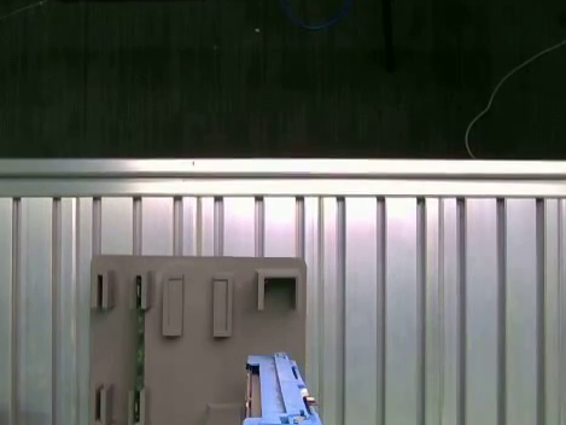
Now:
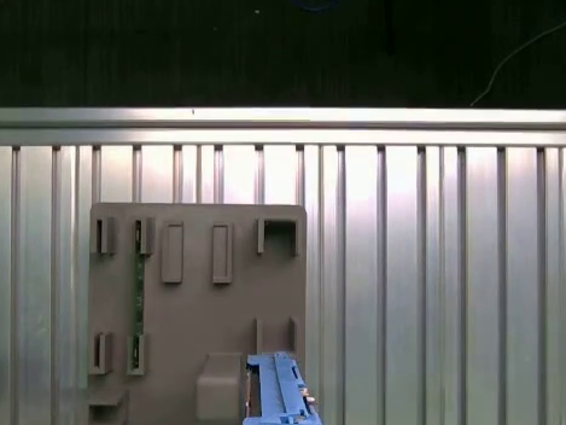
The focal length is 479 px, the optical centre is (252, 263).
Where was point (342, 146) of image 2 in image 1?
[342, 197]
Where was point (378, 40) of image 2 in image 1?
[378, 59]
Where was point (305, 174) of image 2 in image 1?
[305, 226]
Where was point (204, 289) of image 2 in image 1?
[204, 342]
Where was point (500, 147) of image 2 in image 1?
[499, 198]
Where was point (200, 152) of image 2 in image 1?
[201, 204]
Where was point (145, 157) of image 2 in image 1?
[145, 209]
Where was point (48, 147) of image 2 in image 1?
[49, 199]
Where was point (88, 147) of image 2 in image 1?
[89, 199]
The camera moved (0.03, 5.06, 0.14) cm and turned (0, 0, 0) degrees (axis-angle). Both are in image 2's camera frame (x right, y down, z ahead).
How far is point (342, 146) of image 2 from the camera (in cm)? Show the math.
In image 1: (342, 197)
Lens distortion: small
With the camera's turn undone = (342, 197) rotated by (0, 0, 0) degrees = (342, 197)
Shift in y = 197 - 146 = 51 px
Pixels from centre = 197 - 263 = -66 px
Depth = (focal length × move down - pixels from centre × move ahead) / shift = (479 × 5.06 - (-66) × 0.14) / 51 = (2423.74 - (-9.24)) / 51 = 2432.98 / 51 = 47.7 cm
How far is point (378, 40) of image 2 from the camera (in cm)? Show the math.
In image 1: (378, 59)
Lens distortion: small
With the camera's turn undone = (378, 59) rotated by (0, 0, 0) degrees = (378, 59)
Shift in y = 59 - 40 = 19 px
Pixels from centre = 59 - 263 = -204 px
Depth = (focal length × move down - pixels from centre × move ahead) / shift = (479 × 5.06 - (-204) × 0.14) / 19 = (2423.74 - (-28.56)) / 19 = 2452.3 / 19 = 129.1 cm
